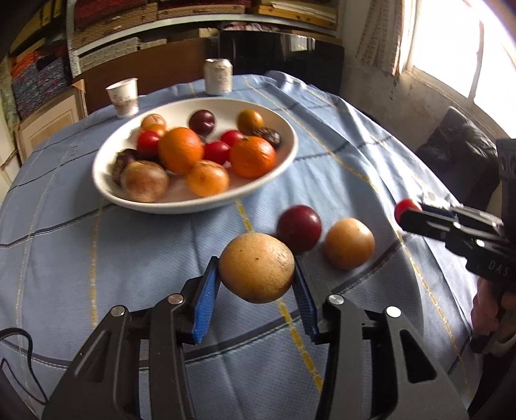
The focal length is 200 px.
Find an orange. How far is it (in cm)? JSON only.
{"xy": [251, 155], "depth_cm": 18.1}
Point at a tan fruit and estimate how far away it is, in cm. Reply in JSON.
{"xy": [255, 263], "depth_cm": 9.9}
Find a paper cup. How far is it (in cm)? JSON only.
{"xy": [122, 92], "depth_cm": 29.7}
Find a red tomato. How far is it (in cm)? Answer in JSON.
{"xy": [407, 203], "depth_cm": 12.6}
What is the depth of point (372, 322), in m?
0.06
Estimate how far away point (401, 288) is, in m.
0.14
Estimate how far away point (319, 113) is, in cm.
36.6
